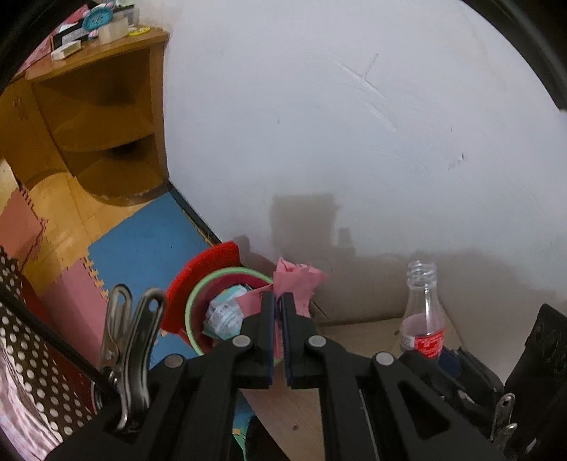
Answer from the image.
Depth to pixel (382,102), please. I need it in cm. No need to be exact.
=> approximately 21 cm
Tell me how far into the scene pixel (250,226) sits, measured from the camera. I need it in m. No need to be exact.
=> approximately 0.66 m
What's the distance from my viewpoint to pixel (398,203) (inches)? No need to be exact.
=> approximately 11 in
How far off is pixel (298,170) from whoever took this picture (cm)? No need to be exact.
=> approximately 39 cm
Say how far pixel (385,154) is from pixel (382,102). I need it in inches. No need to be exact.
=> approximately 3 in
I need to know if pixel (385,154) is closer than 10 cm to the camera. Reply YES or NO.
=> NO
